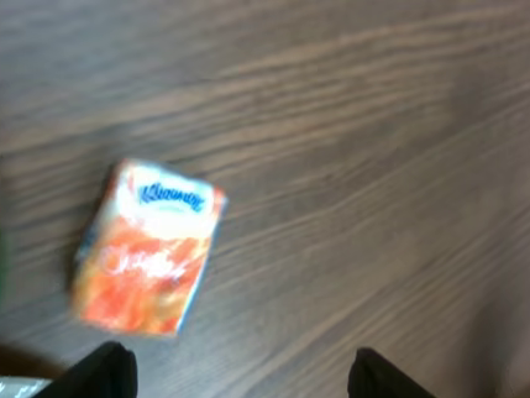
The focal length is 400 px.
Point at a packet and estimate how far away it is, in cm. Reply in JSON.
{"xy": [146, 245], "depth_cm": 17.1}
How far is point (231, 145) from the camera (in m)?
0.210
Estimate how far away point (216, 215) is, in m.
0.185
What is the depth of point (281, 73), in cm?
21.3
